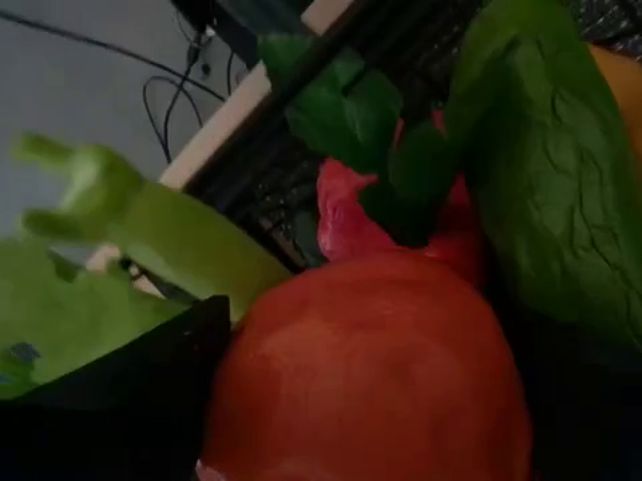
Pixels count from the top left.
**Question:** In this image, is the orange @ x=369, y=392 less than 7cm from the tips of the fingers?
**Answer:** yes

